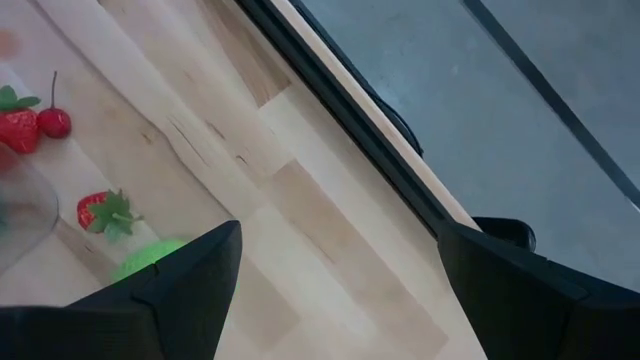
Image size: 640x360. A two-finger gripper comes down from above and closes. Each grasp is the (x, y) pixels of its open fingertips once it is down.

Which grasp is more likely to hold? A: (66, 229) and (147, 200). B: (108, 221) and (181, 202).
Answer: A

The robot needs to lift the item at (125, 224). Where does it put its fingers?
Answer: [[105, 248], [111, 178]]

